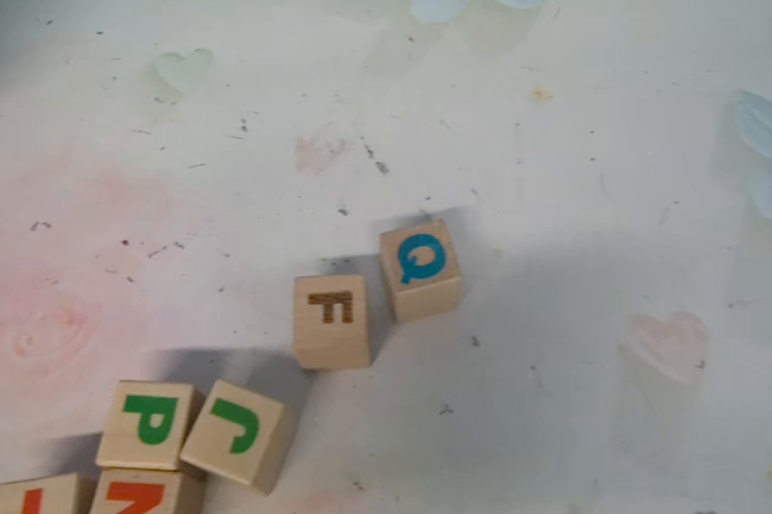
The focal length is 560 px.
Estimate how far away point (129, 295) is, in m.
0.266
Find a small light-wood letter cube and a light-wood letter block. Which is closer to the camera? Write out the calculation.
Small light-wood letter cube: pixel (329, 299), depth ≈ 23.3 cm
Light-wood letter block: pixel (39, 511), depth ≈ 19.5 cm
Compare the depths: 19.5 < 23.3
Closer: light-wood letter block
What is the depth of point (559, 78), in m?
0.336
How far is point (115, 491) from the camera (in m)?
0.199
